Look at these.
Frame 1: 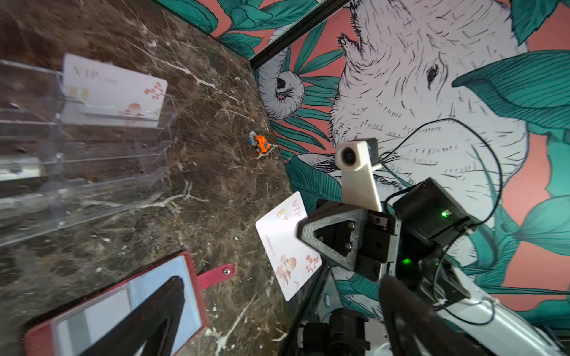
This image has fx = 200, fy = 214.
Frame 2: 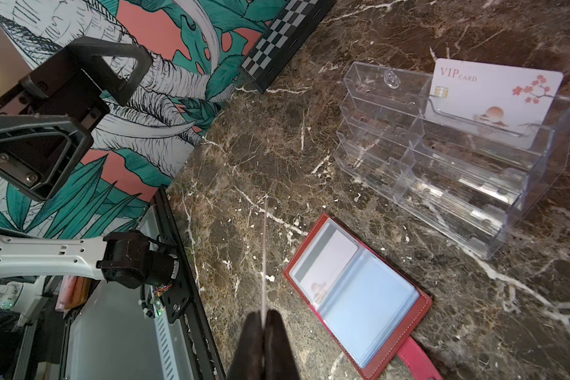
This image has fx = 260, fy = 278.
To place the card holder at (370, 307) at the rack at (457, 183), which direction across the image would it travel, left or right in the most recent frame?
Right.
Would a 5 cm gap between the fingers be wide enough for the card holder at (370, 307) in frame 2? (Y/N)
N.
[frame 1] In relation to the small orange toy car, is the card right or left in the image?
Left.
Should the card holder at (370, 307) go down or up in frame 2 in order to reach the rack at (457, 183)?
Up.
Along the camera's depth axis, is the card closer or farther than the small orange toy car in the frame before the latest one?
Closer.
